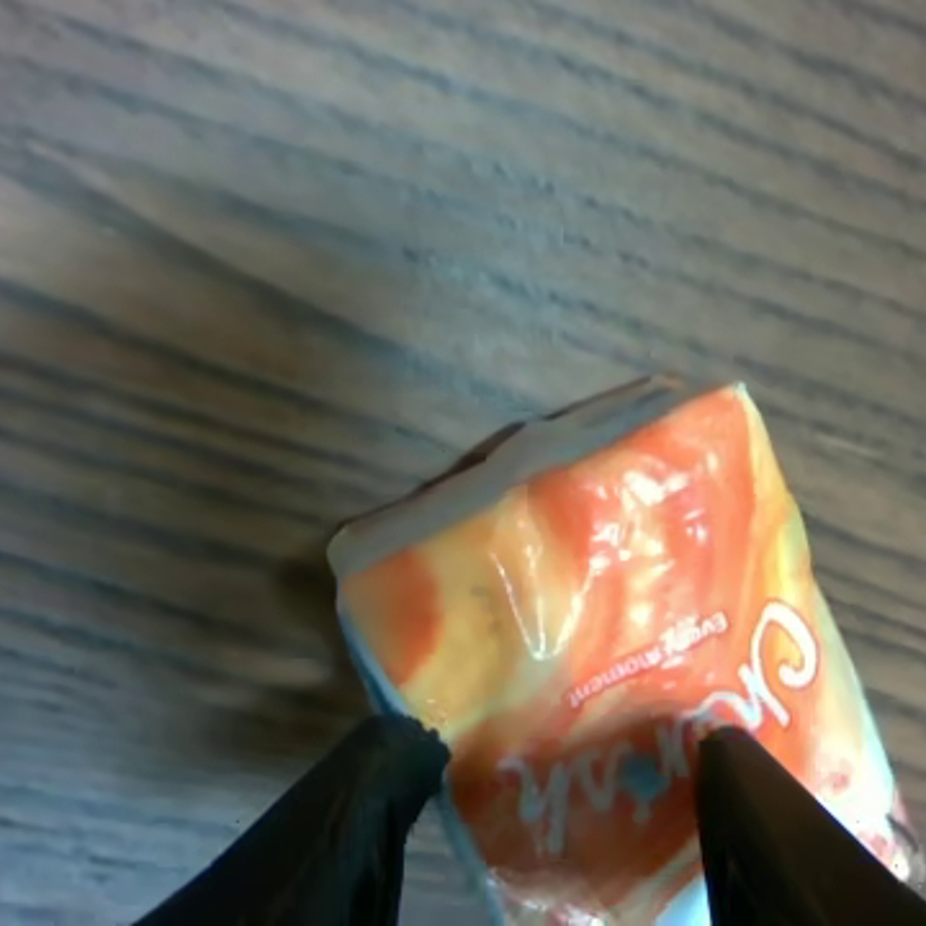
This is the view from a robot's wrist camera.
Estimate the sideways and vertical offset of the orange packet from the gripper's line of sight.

0.3 cm to the right, then 1.8 cm up.

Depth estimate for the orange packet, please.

Around 9.3 cm.

